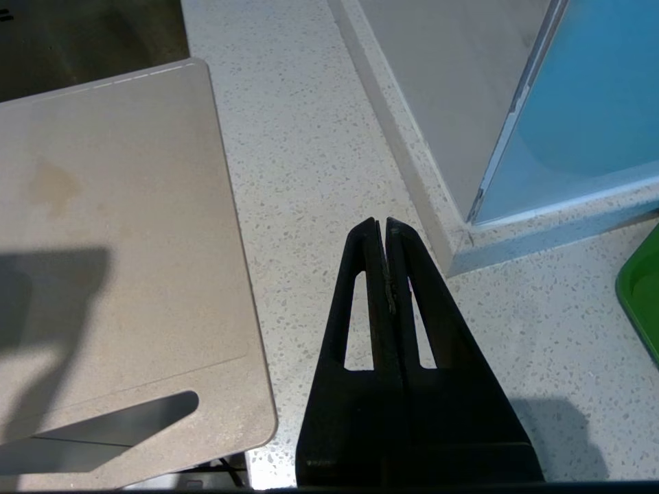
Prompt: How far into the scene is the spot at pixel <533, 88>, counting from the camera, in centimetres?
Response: 19.8 centimetres

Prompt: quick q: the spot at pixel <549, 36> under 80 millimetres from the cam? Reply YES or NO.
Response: NO

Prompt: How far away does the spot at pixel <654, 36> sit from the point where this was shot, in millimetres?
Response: 187 millimetres

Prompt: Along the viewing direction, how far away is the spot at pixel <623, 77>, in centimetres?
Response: 20.7 centimetres

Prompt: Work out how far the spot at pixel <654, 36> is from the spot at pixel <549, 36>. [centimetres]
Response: 5.5 centimetres

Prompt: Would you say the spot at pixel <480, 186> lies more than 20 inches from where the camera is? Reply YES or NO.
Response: NO

